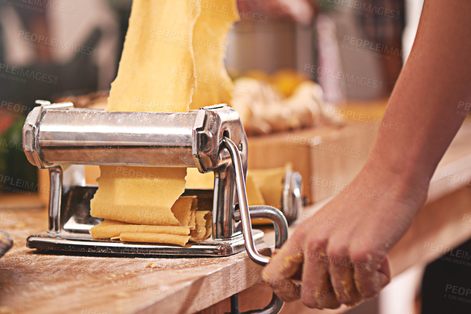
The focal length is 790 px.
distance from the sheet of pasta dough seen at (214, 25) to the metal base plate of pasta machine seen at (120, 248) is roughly 0.222 m
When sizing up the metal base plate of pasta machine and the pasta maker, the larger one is the pasta maker.
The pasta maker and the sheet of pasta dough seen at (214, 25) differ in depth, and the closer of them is the pasta maker.
